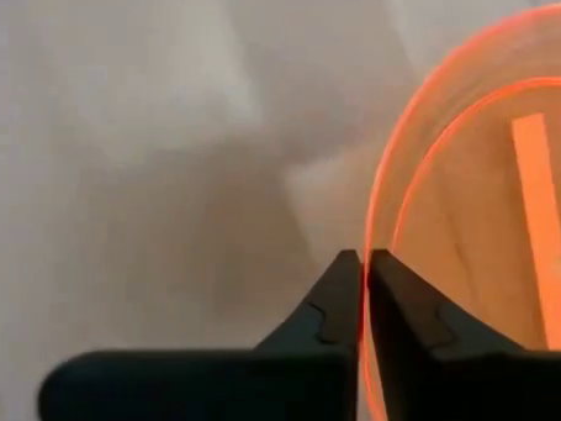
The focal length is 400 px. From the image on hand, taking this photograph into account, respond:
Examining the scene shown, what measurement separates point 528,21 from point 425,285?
0.097 m

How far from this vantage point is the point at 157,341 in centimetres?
11.5

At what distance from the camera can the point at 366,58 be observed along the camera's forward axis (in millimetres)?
115

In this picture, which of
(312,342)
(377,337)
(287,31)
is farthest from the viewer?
(287,31)

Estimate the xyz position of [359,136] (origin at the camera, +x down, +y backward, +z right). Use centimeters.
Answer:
(-2.2, -11.7, 2.4)

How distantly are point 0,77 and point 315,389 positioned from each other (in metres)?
0.111

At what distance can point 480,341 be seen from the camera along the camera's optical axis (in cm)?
5.8

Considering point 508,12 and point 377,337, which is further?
point 508,12

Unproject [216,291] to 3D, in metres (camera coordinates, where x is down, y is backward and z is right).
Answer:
(0.023, -0.116, -0.018)

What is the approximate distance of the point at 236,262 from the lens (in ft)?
0.380

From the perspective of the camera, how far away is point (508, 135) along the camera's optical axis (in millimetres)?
120

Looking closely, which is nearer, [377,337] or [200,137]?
[377,337]

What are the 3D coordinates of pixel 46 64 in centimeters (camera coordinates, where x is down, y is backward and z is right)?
(-3.6, -10.6, -5.8)

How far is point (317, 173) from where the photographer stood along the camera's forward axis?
4.58 inches

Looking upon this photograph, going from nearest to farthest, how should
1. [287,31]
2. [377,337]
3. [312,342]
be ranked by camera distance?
[312,342] < [377,337] < [287,31]

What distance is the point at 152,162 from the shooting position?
111 mm

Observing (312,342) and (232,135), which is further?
(232,135)

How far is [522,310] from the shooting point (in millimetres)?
126

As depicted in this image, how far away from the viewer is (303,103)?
114mm

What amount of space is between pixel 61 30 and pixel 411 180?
10.2 cm

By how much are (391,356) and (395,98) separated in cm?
7.4

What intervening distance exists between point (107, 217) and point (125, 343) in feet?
0.115

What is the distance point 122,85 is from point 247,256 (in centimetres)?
5.6
